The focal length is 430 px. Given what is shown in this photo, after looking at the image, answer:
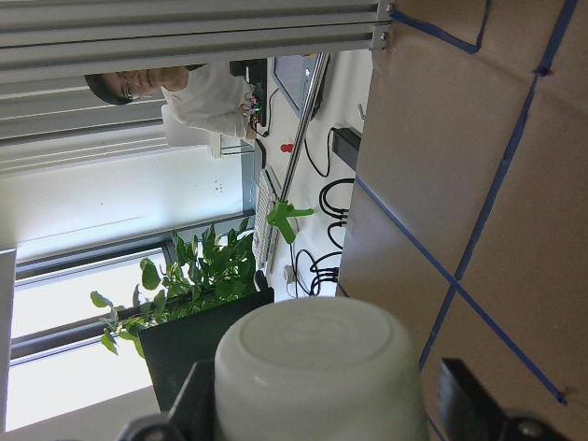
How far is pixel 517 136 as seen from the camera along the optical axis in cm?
38.9

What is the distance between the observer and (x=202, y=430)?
0.12 metres

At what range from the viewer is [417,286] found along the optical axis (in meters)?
0.59

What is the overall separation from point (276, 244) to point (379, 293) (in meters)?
0.73

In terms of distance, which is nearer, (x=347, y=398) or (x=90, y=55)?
(x=347, y=398)

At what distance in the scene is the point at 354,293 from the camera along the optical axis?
770 mm

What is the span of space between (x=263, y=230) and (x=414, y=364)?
1272 mm

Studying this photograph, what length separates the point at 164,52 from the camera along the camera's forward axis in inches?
16.78

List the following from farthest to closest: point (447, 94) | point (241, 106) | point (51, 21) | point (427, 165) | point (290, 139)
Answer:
point (241, 106), point (290, 139), point (427, 165), point (447, 94), point (51, 21)

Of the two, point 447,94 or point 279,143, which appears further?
point 279,143

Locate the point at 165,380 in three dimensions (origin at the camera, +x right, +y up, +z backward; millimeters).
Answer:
(-313, -391, -1062)

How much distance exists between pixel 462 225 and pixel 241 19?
0.32 metres

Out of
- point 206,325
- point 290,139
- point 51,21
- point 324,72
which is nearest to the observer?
point 51,21

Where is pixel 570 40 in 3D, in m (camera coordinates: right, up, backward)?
(0.210, 0.137, -0.326)

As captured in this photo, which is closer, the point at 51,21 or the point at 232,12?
the point at 51,21

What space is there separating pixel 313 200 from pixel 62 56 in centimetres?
70.1

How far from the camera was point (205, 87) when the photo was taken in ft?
4.71

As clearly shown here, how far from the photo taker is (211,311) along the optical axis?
3.190 feet

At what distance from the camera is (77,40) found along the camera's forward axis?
387mm

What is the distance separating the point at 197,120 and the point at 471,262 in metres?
1.22

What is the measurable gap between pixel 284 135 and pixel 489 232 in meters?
0.74

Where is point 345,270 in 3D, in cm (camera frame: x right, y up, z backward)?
(9.3, -9.0, -78.2)

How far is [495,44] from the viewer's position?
38.8 centimetres
